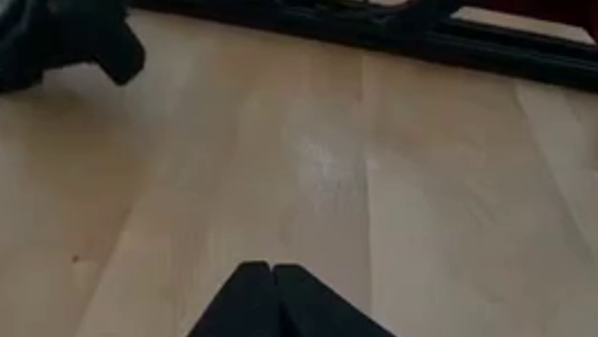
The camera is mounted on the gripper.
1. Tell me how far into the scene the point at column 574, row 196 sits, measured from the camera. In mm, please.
517
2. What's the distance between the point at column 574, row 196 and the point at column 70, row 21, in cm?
35.0
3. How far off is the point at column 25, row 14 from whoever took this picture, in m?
0.426
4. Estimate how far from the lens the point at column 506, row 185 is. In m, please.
0.514
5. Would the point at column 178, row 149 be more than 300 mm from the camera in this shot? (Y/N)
Y
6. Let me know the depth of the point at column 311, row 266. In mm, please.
391
